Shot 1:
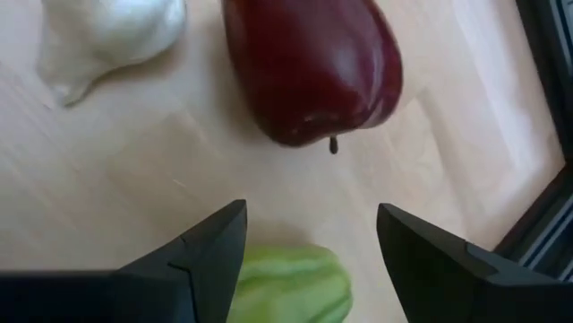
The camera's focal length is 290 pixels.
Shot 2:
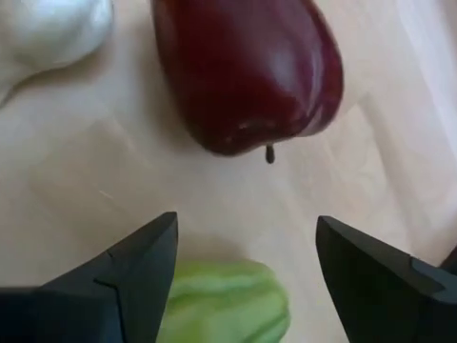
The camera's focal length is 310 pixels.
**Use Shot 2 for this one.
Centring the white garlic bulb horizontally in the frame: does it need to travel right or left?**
right

